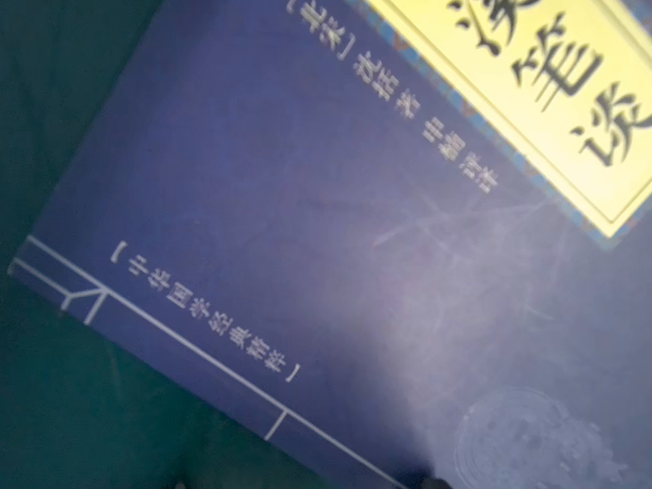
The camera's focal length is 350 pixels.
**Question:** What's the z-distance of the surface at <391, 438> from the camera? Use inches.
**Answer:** 3.7 in

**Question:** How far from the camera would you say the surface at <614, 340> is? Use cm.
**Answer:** 9.6 cm

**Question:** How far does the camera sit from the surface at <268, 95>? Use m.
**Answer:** 0.077 m

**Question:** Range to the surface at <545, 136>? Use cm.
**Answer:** 8.4 cm

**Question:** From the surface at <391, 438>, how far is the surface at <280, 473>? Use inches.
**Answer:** 1.2 in

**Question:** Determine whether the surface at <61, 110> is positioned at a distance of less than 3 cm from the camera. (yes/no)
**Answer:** no

